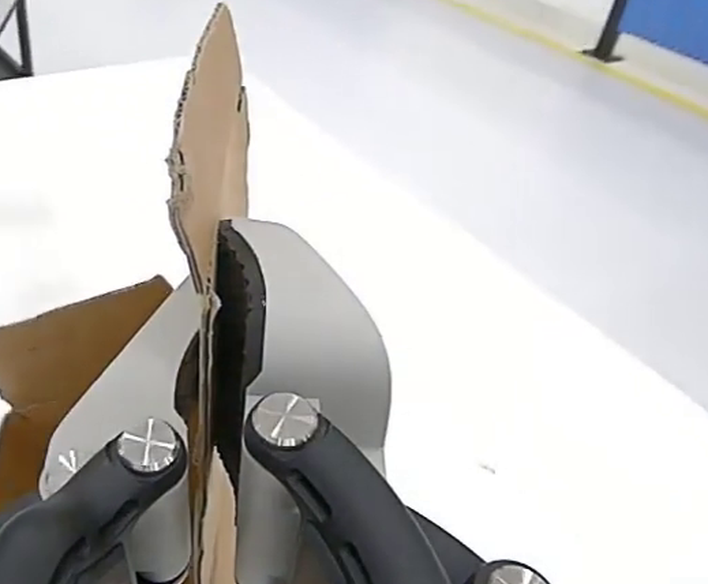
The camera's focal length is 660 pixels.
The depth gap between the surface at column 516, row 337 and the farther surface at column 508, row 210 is 1.417 m.
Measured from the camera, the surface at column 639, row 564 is 0.332 m away.
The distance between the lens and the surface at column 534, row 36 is 2.892 m.
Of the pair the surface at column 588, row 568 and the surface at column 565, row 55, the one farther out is the surface at column 565, row 55.
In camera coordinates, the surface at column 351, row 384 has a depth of 0.096 m.
